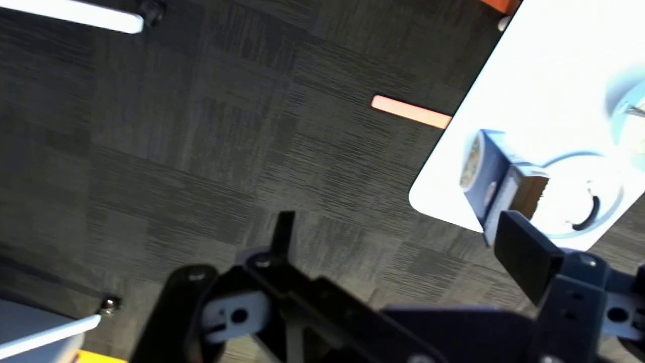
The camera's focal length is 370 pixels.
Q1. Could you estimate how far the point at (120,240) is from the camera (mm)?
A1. It's roughly 1492 millimeters from the lens.

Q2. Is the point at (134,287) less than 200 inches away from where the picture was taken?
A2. Yes.

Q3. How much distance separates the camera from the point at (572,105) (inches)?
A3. It's 22 inches away.

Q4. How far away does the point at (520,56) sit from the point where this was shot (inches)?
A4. Looks like 21 inches.

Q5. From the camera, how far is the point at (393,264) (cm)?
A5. Somewhere near 151 centimeters.

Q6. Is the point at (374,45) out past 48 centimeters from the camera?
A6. Yes.

